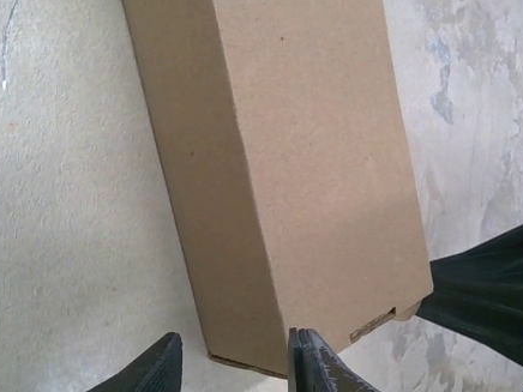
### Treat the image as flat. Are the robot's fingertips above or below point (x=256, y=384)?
above

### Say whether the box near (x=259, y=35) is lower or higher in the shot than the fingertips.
higher

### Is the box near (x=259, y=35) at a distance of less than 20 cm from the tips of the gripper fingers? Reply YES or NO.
YES

